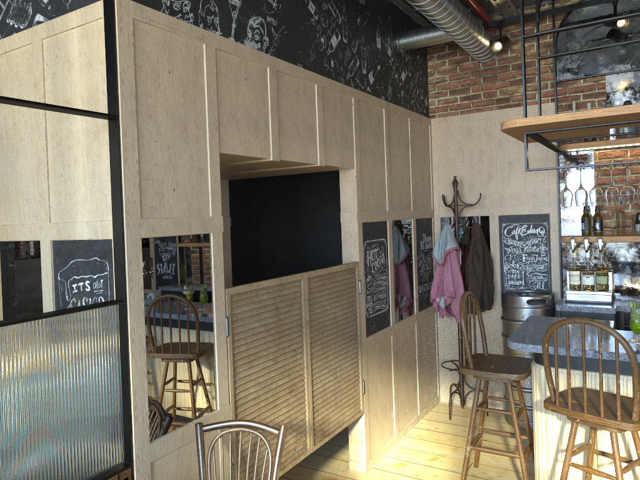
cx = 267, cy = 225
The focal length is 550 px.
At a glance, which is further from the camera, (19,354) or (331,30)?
(331,30)

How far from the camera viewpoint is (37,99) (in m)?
2.26

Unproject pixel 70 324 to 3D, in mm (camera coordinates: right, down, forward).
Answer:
(-655, 330, 1837)

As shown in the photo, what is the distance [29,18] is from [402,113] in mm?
2871

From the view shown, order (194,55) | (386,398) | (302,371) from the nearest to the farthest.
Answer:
(194,55) → (302,371) → (386,398)

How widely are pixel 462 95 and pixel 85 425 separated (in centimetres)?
410

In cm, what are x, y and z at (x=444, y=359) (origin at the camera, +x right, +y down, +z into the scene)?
(158, 119, 489)

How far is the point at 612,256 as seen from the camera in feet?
13.7

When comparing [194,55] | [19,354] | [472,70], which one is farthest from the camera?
[472,70]

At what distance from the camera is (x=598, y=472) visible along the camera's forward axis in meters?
2.52

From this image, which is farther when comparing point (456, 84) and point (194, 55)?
point (456, 84)

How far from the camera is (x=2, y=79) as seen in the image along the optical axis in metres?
2.41

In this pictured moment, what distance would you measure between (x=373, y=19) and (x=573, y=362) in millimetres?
2573

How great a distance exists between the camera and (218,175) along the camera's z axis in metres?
2.42

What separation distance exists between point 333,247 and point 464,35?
1.97m

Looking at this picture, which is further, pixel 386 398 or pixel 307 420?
pixel 386 398

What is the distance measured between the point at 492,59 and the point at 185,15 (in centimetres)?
321

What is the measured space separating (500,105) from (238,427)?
3.64 metres

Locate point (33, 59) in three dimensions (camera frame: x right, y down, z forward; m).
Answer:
(-0.97, -0.68, 2.26)

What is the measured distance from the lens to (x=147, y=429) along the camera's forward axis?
205 cm

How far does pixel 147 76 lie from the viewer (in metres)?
2.10

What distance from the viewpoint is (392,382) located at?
159 inches

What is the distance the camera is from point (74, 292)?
2.18 meters
